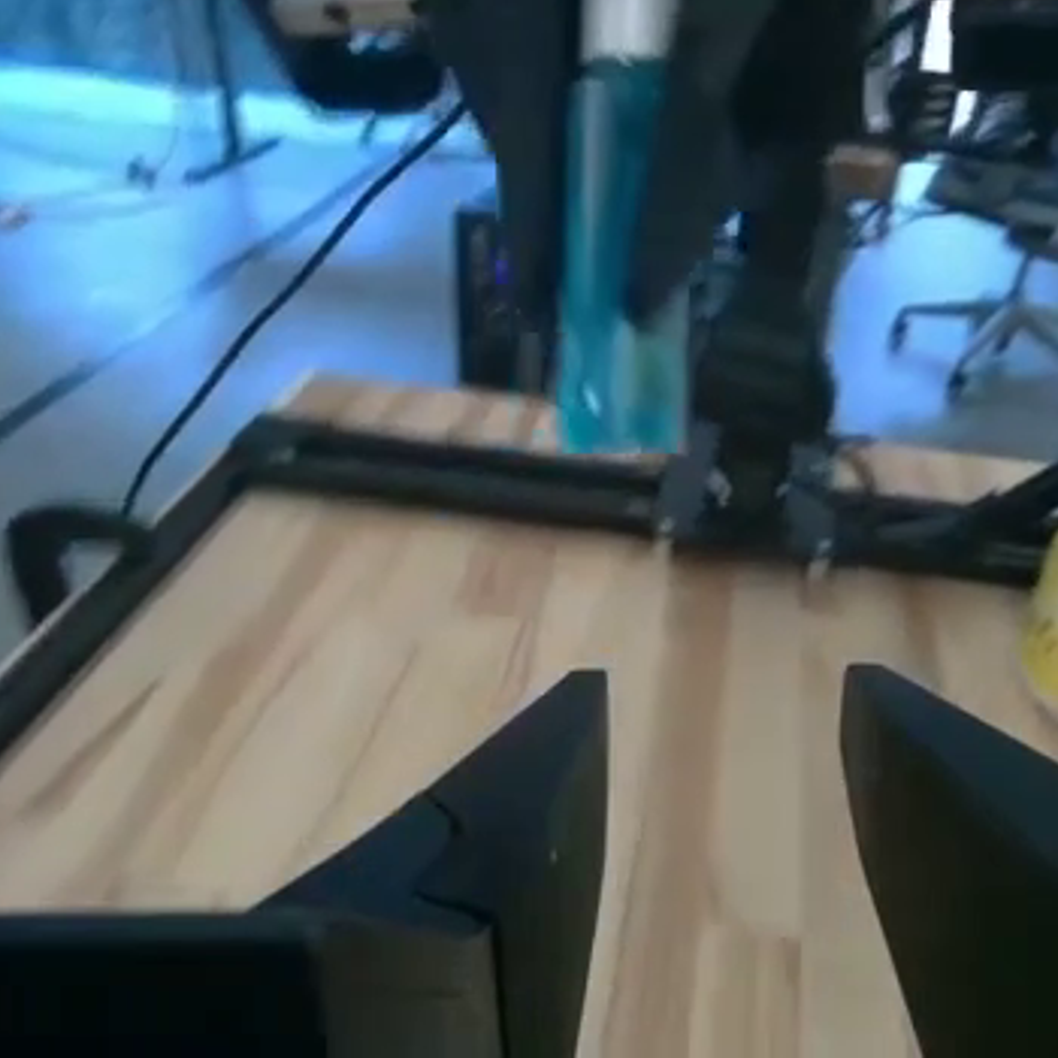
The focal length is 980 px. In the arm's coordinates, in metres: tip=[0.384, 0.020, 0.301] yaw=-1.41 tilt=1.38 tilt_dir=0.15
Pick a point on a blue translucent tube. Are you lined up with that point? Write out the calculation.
Blue translucent tube: at (624, 364)
Going straight down, the gripper lands: below the image
Offset right in the image: about -0.014 m
Offset up in the image: about 0.074 m
Image right, in the arm's axes = (cos(yaw), sin(yaw)) = (cos(-1.41), sin(-1.41)) = (0.160, -0.987)
Image up, in the arm's axes = (-sin(yaw), cos(yaw)) = (0.987, 0.160)
Move = offset right * image right + offset up * image up = -0.014 * (0.160, -0.987) + 0.074 * (0.987, 0.160) = (0.071, 0.026) m
Goal = tip + move = (0.384, 0.020) + (0.071, 0.026) = (0.455, 0.046) m
Length of the move = sqrt(0.071^2 + 0.026^2) = 0.076 m
Lined up (within 0.02 m)? 0.076 >= 0.02, so no
